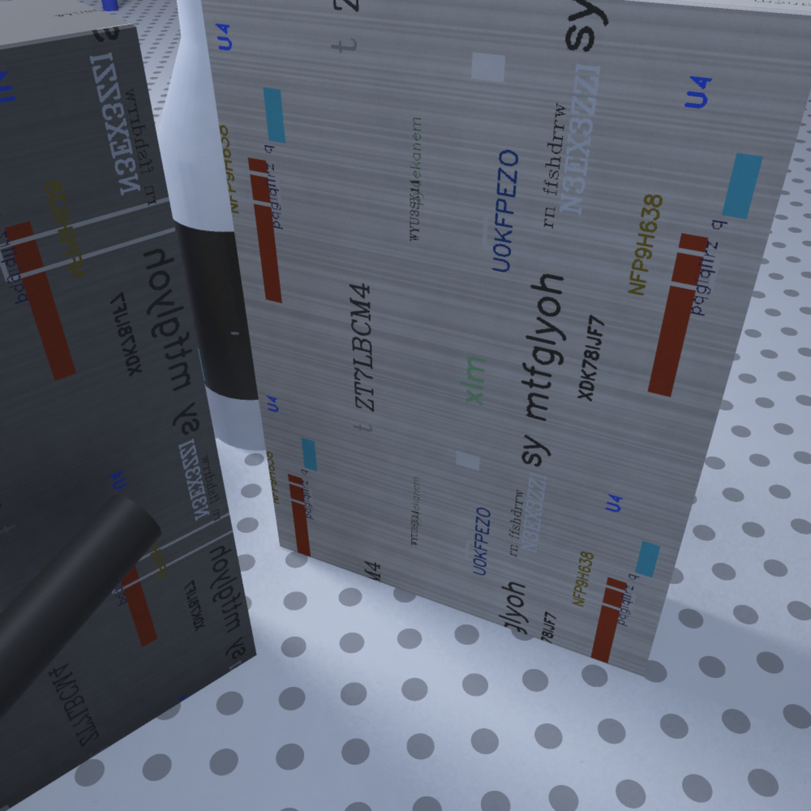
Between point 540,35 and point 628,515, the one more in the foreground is point 540,35.
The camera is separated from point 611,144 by 25.3cm.
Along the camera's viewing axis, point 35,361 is 25.2cm out.
